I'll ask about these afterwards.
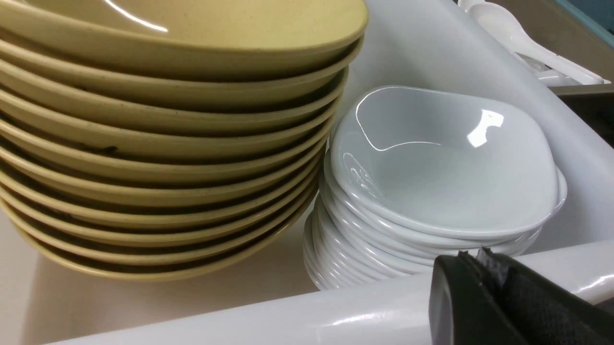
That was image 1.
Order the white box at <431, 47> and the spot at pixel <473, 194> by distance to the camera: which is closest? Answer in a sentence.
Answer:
In the comparison between the white box at <431, 47> and the spot at pixel <473, 194>, the closer to the camera is the spot at pixel <473, 194>.
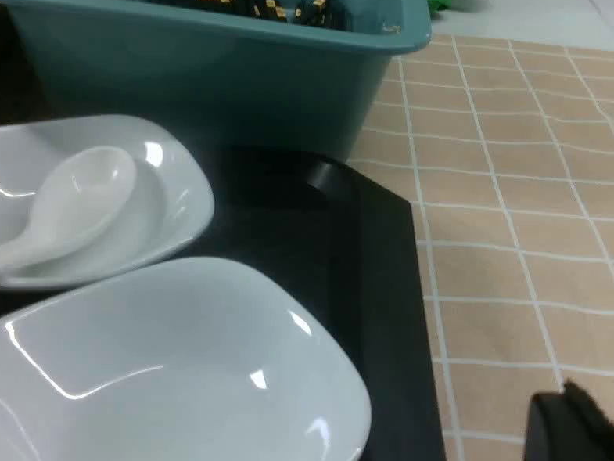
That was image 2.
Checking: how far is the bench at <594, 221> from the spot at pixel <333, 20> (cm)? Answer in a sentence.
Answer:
The straight-line distance between the bench at <594, 221> and the spot at pixel <333, 20> is 24.7 centimetres.
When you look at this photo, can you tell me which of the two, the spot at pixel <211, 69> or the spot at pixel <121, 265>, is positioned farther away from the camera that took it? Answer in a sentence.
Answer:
Seen from the camera, of the spot at pixel <211, 69> and the spot at pixel <121, 265> the further one is the spot at pixel <211, 69>.
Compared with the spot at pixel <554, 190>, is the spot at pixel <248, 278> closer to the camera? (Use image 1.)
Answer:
No.
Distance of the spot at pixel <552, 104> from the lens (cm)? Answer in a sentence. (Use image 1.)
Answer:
Seen from the camera, the spot at pixel <552, 104> lies at a depth of 29.5 centimetres.
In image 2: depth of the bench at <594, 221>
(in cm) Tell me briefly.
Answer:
The bench at <594, 221> is at a depth of 36.5 centimetres.
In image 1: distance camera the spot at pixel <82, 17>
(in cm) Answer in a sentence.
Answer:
The z-distance from the camera to the spot at pixel <82, 17> is 27.8 centimetres.
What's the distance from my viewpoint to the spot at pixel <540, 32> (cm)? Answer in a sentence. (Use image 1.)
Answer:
From the lens, the spot at pixel <540, 32> is about 55.9 centimetres away.
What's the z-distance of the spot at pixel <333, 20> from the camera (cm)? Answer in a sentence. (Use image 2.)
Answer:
Along the camera's viewing axis, the spot at pixel <333, 20> is 51.5 centimetres out.
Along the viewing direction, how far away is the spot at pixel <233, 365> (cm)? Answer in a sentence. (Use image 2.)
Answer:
The camera is separated from the spot at pixel <233, 365> by 27.2 centimetres.
